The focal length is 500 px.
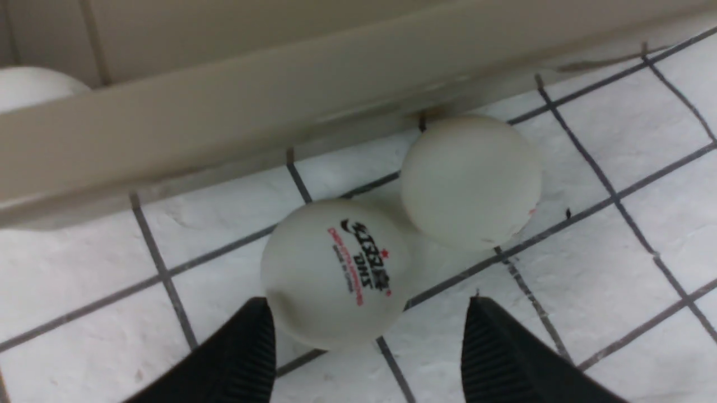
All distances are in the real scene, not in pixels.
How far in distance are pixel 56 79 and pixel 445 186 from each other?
0.347 feet

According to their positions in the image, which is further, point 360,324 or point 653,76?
point 653,76

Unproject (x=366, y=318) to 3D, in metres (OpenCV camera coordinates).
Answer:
(0.001, 0.026, 0.118)

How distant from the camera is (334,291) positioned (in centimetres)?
11.6

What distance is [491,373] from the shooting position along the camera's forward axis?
0.324 feet

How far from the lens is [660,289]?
0.167 m

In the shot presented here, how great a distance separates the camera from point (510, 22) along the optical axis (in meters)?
0.083

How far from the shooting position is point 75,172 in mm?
65

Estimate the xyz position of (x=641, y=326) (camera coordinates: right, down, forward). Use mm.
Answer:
(89, 38, 161)

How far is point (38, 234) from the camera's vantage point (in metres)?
0.147

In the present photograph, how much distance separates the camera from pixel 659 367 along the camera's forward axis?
0.157 meters

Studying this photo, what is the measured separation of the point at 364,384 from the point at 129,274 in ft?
0.246

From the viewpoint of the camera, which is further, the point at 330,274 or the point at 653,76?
the point at 653,76

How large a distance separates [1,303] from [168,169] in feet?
0.350

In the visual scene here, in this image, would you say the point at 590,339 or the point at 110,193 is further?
the point at 590,339

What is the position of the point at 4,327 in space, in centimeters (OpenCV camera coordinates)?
(-9.7, 3.3, 13.8)

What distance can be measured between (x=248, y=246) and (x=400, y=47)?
0.094 metres

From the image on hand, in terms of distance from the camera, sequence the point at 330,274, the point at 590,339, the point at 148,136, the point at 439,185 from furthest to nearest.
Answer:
the point at 590,339, the point at 439,185, the point at 330,274, the point at 148,136

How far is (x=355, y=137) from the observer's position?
15.7 cm

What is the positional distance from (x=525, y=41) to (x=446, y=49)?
0.014 meters

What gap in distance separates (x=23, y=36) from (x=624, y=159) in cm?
21.2

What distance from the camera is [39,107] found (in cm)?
6.7

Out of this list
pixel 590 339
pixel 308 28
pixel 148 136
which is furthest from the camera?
pixel 308 28
